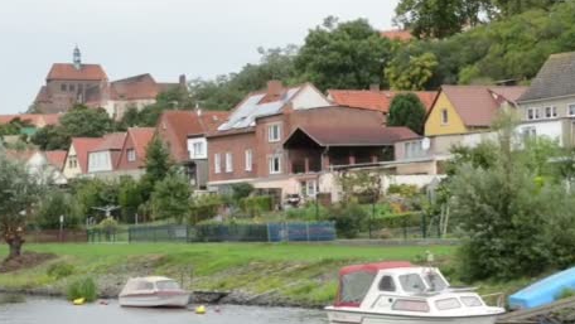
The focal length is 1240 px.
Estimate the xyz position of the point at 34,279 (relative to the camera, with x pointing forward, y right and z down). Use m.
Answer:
(74.87, -15.28, 7.09)

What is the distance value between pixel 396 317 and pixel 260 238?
33599mm

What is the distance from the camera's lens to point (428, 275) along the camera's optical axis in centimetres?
4209

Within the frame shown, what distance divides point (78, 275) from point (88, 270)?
0.70m

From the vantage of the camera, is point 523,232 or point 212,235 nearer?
point 523,232

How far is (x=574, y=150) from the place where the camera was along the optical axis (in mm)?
75402

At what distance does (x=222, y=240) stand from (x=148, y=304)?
789 inches

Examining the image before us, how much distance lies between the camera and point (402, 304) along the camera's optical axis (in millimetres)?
41824

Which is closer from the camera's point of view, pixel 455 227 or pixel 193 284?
pixel 455 227

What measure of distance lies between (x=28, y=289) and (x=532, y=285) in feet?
117

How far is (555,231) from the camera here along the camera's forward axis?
48.9 meters

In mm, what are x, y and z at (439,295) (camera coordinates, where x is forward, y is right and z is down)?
(40936, 4998, 4397)

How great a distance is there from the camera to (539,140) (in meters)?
74.5

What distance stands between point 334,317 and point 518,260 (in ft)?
31.0

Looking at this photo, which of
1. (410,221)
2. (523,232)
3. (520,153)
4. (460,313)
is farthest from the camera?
(410,221)

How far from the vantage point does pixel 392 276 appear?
42.4 meters

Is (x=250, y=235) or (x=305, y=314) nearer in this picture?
(x=305, y=314)

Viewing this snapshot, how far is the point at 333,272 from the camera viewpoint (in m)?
56.5

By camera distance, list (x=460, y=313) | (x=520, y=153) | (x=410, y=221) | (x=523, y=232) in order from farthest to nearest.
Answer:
(x=410, y=221), (x=520, y=153), (x=523, y=232), (x=460, y=313)

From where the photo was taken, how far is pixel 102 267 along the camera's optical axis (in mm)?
72192

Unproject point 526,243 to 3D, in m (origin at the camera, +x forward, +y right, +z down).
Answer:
(49.10, 9.42, 3.23)

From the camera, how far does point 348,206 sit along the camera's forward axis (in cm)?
7399

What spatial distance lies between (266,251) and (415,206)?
15.0m
